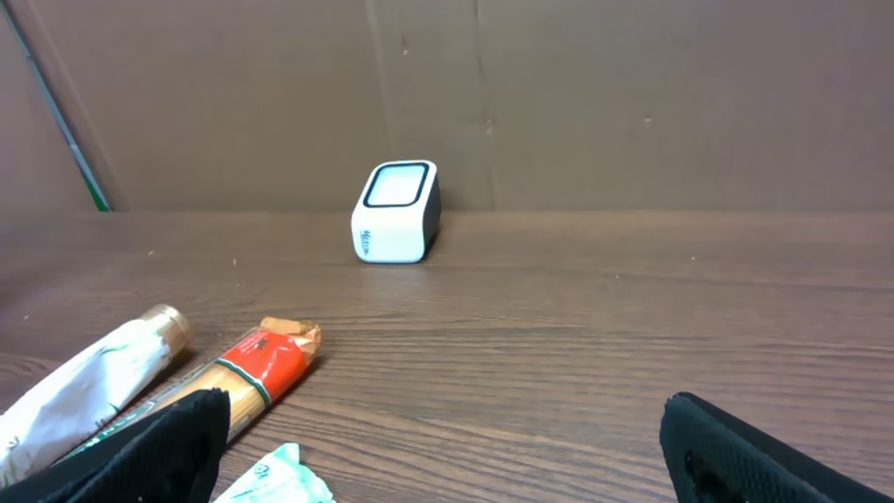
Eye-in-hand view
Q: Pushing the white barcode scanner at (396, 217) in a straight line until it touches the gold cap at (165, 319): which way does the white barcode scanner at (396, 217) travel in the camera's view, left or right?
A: Left.
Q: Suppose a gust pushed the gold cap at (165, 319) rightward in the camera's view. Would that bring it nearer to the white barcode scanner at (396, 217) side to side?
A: Yes.
